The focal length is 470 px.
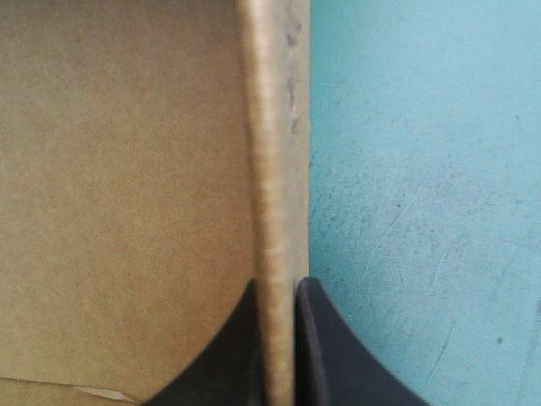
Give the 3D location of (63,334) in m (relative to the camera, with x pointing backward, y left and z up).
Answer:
(-0.201, 0.086, -0.054)

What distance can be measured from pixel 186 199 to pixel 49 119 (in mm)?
59

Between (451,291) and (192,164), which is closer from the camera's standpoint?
(192,164)

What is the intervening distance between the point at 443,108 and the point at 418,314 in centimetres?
16.7

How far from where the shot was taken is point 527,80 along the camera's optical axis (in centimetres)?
37.5

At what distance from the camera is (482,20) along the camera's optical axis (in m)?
0.40

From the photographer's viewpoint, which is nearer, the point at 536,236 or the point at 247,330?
the point at 247,330

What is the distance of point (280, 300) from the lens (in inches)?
3.53

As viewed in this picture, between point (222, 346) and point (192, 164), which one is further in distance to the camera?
point (192, 164)

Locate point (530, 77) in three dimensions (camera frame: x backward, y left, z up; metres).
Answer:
(-0.376, -0.209, 0.101)

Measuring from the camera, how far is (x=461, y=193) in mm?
362

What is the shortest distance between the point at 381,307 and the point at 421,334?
3.2cm

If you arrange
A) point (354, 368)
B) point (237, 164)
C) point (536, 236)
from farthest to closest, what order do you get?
1. point (536, 236)
2. point (237, 164)
3. point (354, 368)

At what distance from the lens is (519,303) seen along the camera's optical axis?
33.3cm

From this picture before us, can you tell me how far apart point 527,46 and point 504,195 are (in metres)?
0.13

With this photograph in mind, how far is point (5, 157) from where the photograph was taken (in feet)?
0.61

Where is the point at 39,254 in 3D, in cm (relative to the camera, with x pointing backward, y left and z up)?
(-19.4, 9.3, -2.1)

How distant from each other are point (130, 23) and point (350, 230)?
0.817ft

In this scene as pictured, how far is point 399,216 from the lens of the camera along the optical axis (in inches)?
14.42

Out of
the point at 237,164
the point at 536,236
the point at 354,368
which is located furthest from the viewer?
the point at 536,236

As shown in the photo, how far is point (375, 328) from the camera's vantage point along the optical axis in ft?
1.14

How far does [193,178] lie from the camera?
0.18 metres

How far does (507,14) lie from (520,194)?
0.523 ft
